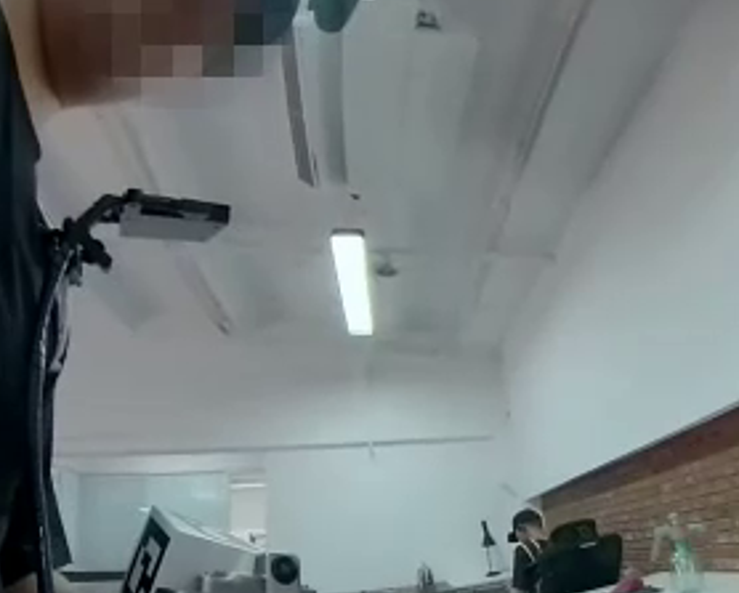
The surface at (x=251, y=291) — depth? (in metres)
3.70 m

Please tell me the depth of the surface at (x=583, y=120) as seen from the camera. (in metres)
1.91 m

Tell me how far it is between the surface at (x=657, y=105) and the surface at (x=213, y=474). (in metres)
4.29 m

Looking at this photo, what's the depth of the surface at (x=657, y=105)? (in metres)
1.56 m

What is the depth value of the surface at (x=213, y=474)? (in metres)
3.69 m

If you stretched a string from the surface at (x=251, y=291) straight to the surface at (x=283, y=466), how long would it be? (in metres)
1.52 m

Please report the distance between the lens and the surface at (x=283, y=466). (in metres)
3.60 m

